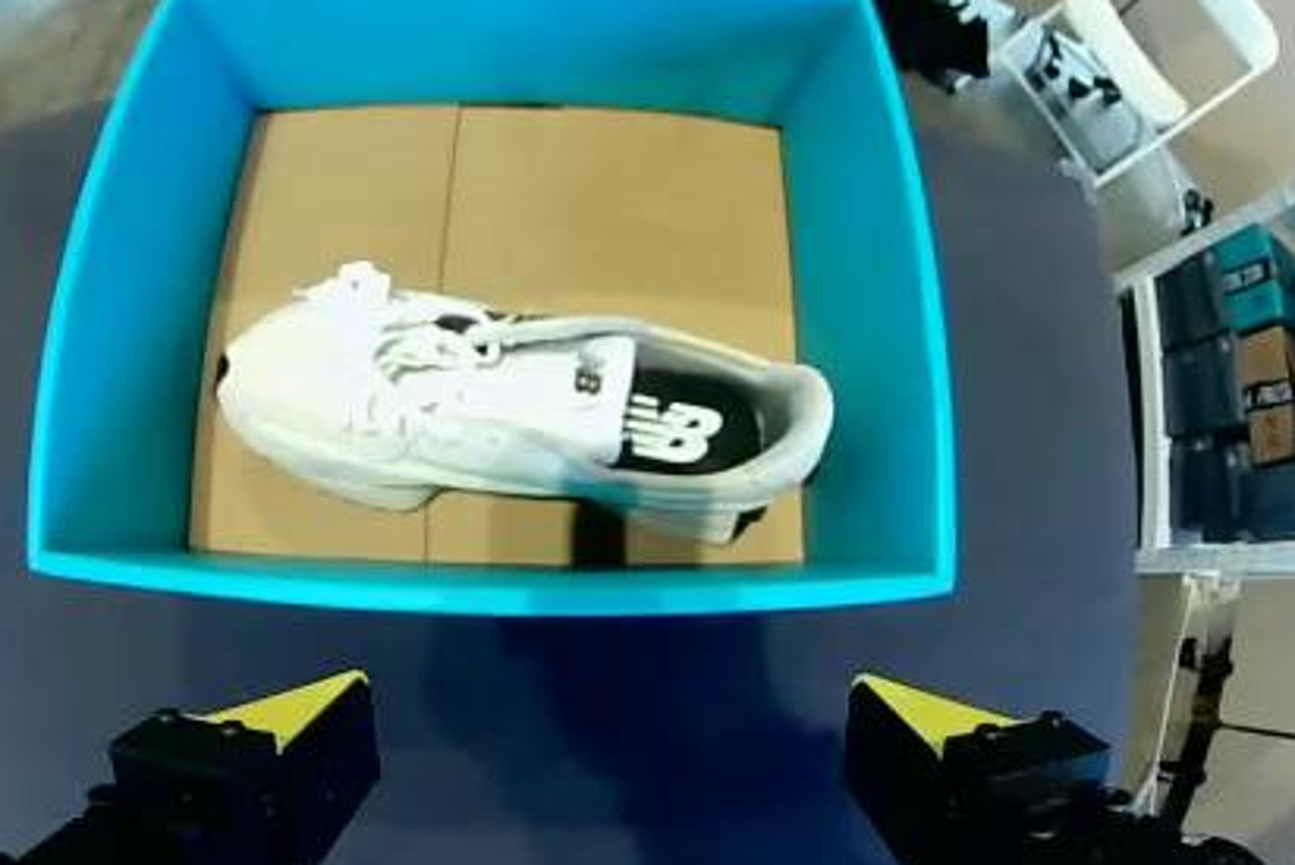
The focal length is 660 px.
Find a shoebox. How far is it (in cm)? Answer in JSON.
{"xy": [476, 105], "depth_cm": 37.7}
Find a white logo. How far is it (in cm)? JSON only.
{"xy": [677, 429], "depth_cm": 32.1}
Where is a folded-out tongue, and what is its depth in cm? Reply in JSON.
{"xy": [564, 394], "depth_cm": 25.7}
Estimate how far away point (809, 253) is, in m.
0.363
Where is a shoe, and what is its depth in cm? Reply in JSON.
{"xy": [385, 394], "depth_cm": 26.4}
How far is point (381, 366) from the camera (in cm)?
26.7
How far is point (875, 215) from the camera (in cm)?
28.7
